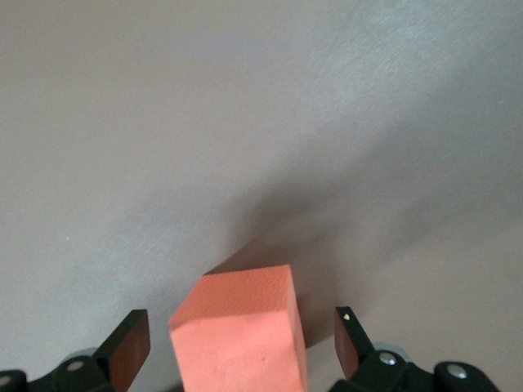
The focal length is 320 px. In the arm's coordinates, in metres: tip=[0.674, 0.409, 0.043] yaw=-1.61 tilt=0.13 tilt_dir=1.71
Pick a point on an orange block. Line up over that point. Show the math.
Orange block: at (237, 335)
Where the gripper would land: (242, 312)
Offset right in the picture ≈ 0.003 m
Offset up in the picture ≈ 0.004 m
Picture right, in the arm's axes = (cos(yaw), sin(yaw)) = (cos(-1.61), sin(-1.61)) = (-0.039, -0.999)
Picture up, in the arm's axes = (-sin(yaw), cos(yaw)) = (0.999, -0.039)
Move = offset right × picture right + offset up × picture up = 0.003 × (-0.039, -0.999) + 0.004 × (0.999, -0.039) = (0.004, -0.003) m
Goal = tip + move = (0.674, 0.409) + (0.004, -0.003) = (0.678, 0.406) m
Length of the move = √(0.004² + (-0.003)²) = 0.005 m
Already lined up (within 0.02 m)? 0.005 < 0.02, so yes
